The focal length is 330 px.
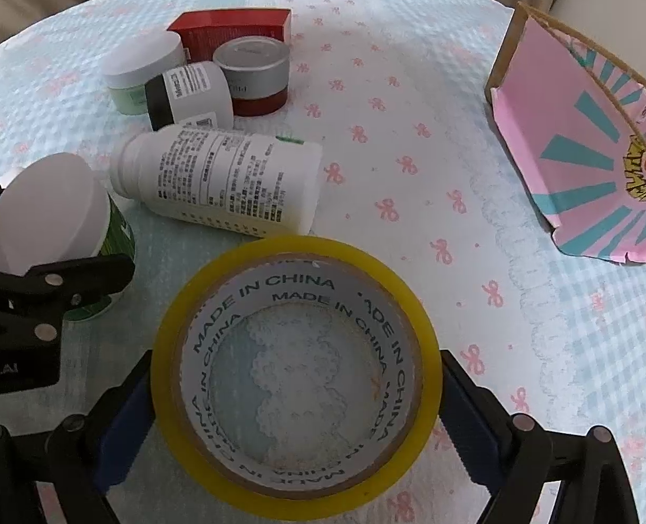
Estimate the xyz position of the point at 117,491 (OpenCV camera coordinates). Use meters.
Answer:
(-0.091, 0.106, 0.098)

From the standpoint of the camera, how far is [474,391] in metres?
0.08

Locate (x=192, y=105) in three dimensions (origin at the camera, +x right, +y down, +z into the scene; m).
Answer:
(-0.070, -0.088, 0.154)

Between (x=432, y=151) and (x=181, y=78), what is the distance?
16.3cm

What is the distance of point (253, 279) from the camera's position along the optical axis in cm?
10.8

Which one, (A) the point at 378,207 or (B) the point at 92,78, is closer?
(A) the point at 378,207

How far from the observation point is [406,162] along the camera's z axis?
192 millimetres

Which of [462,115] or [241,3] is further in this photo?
[241,3]

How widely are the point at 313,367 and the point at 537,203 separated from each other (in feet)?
0.61

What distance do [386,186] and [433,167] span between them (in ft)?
0.13

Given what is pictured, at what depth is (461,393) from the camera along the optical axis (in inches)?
3.34

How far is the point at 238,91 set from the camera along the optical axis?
7.37 inches

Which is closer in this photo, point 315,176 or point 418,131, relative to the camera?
point 315,176

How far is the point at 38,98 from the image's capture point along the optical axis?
20.7 cm

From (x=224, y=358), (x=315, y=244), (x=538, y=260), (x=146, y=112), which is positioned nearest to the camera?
(x=315, y=244)

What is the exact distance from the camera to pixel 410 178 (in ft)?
0.61

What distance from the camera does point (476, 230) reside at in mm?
174

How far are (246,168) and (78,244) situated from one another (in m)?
0.07

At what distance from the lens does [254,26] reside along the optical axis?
204 mm

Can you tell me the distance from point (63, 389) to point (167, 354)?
9.2cm

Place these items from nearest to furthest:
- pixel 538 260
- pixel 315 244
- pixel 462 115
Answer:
pixel 315 244 → pixel 538 260 → pixel 462 115

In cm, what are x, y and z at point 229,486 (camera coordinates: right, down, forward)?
(-2.5, 6.5, 7.5)
